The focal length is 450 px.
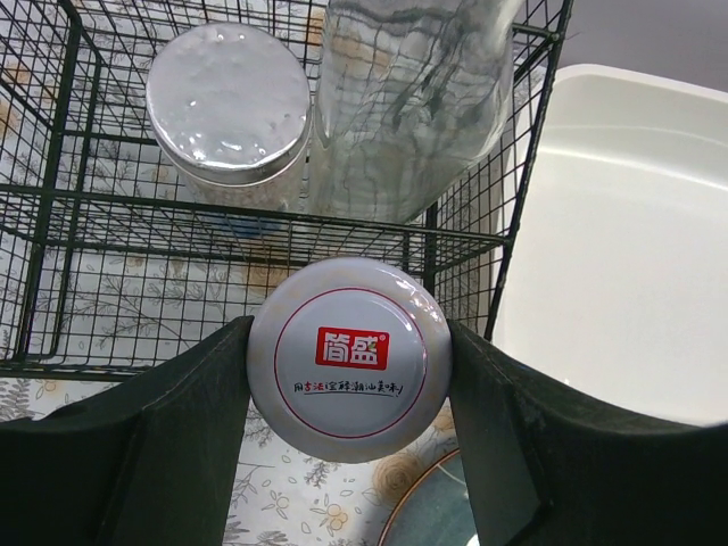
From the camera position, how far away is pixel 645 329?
0.371 metres

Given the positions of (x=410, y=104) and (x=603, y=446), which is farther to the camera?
(x=410, y=104)

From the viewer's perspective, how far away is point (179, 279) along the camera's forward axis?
0.321 meters

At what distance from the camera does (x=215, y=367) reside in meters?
0.107

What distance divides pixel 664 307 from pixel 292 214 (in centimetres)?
35.1

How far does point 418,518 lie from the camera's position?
1.004 ft

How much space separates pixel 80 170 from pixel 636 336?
454 mm

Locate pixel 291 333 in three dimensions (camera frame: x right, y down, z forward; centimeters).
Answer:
(-1.8, 1.6, 12.5)

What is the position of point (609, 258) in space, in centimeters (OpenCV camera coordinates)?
(21.5, -1.6, 37.4)

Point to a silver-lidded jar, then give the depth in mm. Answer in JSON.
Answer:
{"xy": [228, 102], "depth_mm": 155}

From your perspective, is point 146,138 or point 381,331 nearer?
point 381,331

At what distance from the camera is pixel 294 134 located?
15.8 cm

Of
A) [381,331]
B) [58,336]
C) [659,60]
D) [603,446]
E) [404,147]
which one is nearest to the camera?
[603,446]

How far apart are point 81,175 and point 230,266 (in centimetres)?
12.5

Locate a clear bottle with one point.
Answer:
[410, 102]

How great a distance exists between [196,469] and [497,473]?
6.4cm

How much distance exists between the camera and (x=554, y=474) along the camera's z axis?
0.220 ft

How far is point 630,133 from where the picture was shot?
362 millimetres

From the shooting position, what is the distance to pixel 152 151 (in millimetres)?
332
